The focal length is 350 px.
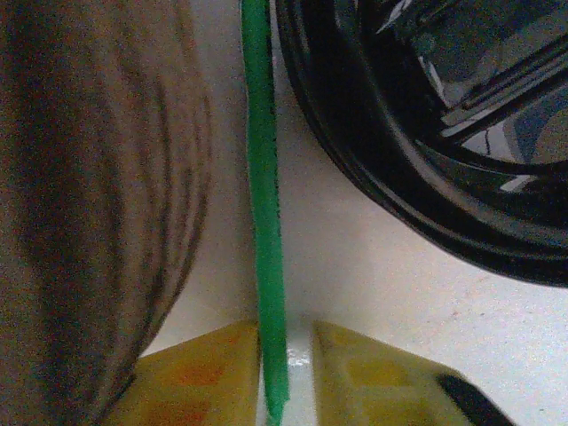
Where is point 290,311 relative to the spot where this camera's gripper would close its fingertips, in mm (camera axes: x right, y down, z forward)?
(1, -6, 2)

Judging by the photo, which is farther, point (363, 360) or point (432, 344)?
point (432, 344)

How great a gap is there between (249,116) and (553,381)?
115 millimetres

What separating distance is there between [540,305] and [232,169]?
0.305 feet

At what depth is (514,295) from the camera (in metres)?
0.10

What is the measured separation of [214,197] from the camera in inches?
3.46

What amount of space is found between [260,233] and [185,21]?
5.2 centimetres

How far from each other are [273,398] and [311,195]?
0.178 feet

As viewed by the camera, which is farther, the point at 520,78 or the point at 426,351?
the point at 426,351

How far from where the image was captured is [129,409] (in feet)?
0.18

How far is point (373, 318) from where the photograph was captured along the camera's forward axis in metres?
0.10

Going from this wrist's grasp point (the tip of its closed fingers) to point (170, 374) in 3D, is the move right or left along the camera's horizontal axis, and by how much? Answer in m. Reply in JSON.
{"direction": "left", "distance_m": 0.023}

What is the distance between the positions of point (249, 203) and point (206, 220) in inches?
0.47

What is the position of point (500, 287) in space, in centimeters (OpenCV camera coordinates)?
(6.0, 2.0, 9.5)

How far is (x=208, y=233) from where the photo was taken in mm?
91

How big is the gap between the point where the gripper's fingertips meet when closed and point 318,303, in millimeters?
12

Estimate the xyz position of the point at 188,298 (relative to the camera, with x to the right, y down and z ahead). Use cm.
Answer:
(-2.5, 2.3, 9.5)

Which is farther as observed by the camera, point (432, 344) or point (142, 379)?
point (432, 344)

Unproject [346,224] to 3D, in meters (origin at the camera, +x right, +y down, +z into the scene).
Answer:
(0.017, 0.003, 0.091)

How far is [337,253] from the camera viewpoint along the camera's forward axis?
93 millimetres

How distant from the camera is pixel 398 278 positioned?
0.09 metres

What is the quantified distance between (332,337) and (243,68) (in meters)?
0.07

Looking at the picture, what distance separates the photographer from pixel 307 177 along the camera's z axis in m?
0.09

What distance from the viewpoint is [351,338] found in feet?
0.26
